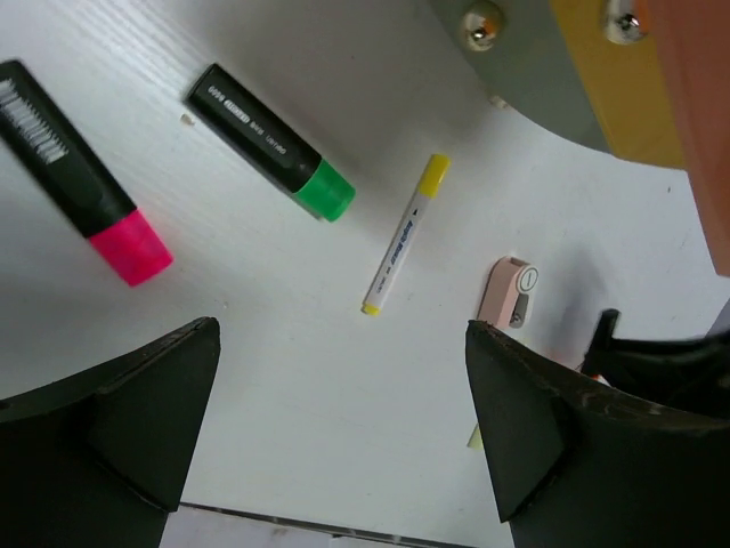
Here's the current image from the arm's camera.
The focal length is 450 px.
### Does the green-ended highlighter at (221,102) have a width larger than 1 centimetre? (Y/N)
Y

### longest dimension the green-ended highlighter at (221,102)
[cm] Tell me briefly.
About 10.4 centimetres.

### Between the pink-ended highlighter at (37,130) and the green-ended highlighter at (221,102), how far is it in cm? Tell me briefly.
Roughly 7.9 centimetres in a straight line.

